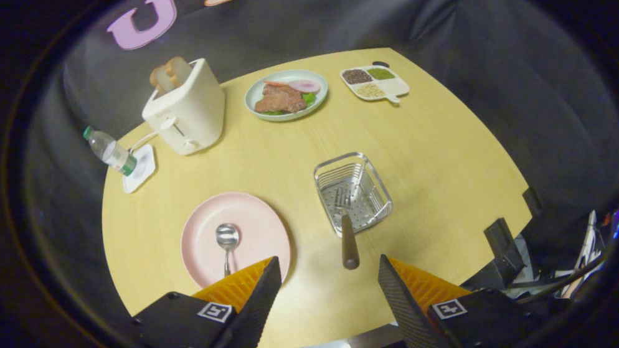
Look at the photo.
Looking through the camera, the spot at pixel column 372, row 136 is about 41.2 cm away.
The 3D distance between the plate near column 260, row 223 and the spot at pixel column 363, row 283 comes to 20.1 cm.
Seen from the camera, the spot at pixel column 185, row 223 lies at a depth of 30.7 cm.
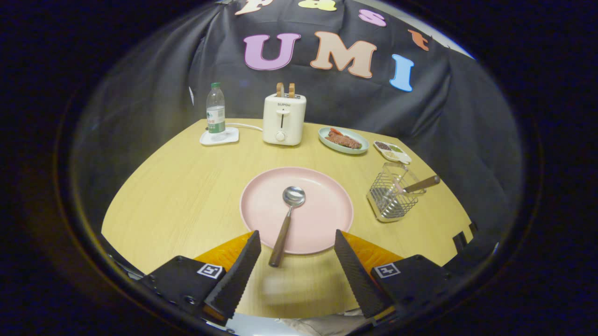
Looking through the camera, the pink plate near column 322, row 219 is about 26.1 cm away.
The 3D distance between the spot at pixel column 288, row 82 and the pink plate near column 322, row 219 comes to 76.4 cm.
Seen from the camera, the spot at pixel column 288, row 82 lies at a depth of 65.9 cm.
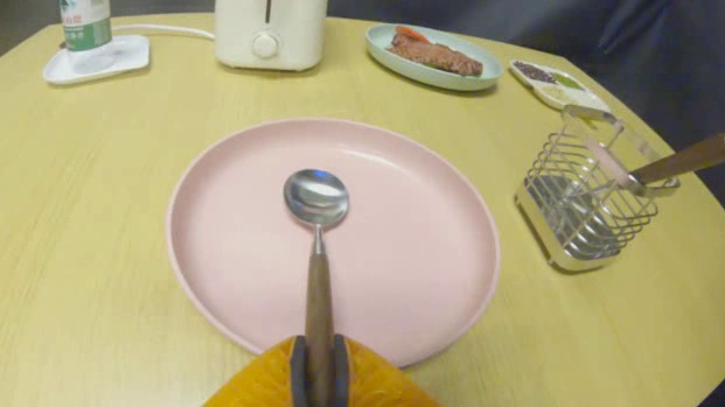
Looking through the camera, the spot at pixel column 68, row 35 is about 29.9 cm away.
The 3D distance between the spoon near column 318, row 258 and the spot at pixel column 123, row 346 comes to 12.0 cm.
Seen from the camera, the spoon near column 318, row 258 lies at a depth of 20.4 cm.
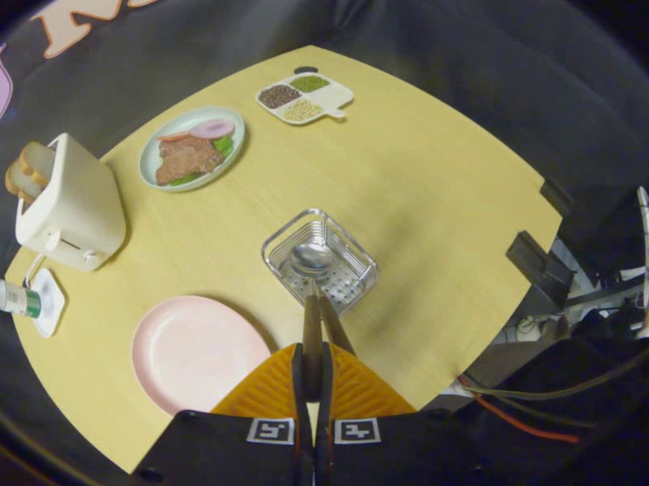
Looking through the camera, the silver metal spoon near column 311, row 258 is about 32.4 cm away.
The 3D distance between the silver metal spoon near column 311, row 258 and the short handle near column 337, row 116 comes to 31.1 cm.
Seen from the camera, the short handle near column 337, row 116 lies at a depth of 43.7 cm.
